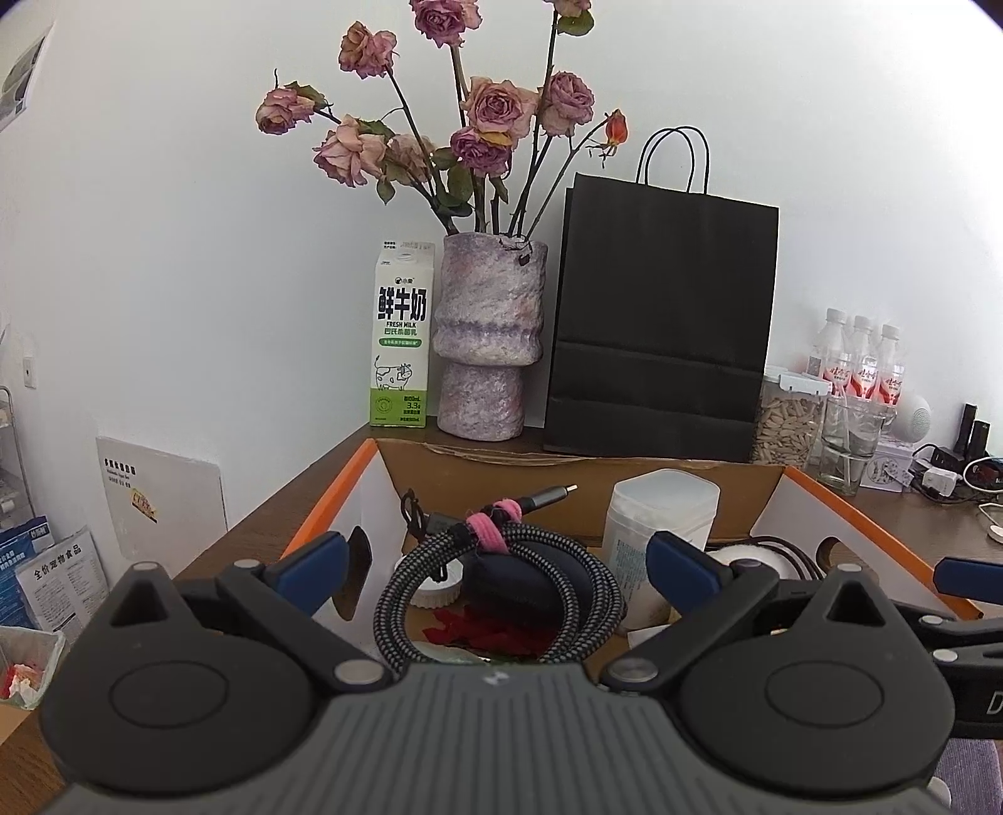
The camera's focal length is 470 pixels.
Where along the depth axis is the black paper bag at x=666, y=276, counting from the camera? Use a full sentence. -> The black paper bag at x=666, y=276 is at a depth of 49.8 centimeters.
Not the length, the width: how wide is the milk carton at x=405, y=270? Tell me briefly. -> Edge to edge, the milk carton at x=405, y=270 spans 7.0 centimeters.
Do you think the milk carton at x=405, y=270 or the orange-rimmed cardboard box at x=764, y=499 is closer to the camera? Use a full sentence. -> From the camera's viewpoint, the closer of the milk carton at x=405, y=270 and the orange-rimmed cardboard box at x=764, y=499 is the orange-rimmed cardboard box.
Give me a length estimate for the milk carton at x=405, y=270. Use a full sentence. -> The longest side of the milk carton at x=405, y=270 is approximately 23.7 centimeters.
